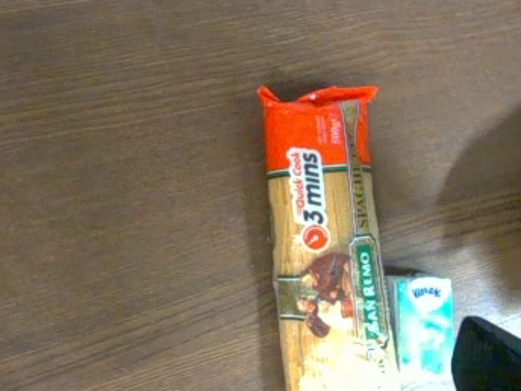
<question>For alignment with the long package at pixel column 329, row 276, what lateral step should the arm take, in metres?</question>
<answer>right by 0.082 metres</answer>
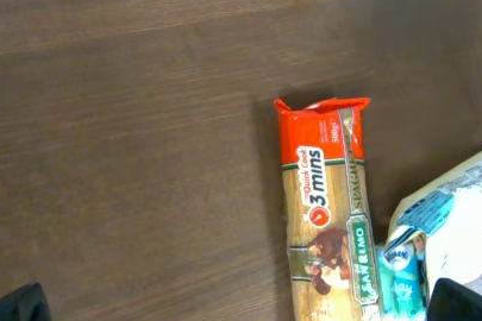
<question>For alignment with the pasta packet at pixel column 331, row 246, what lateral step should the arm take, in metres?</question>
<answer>right by 0.082 metres</answer>
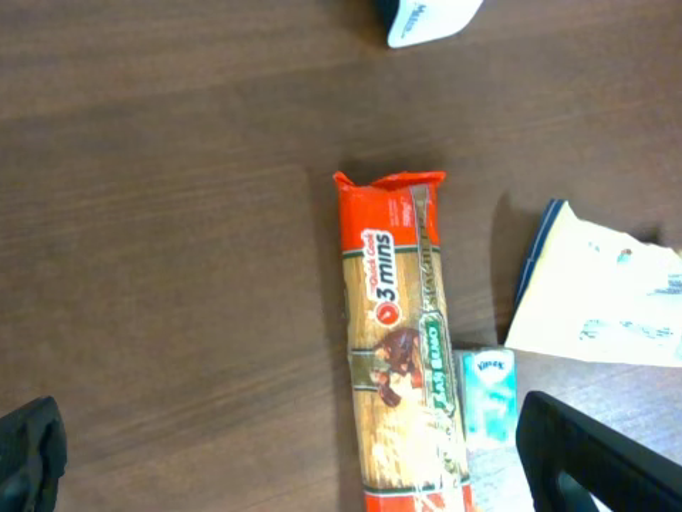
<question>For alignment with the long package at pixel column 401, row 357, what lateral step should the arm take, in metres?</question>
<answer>right by 0.082 metres</answer>
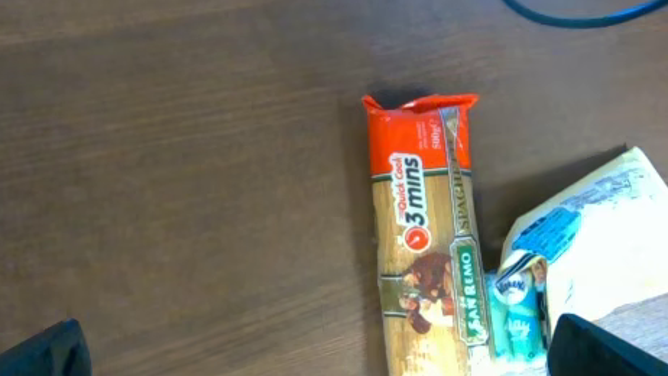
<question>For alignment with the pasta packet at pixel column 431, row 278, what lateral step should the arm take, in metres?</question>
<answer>right by 0.082 metres</answer>
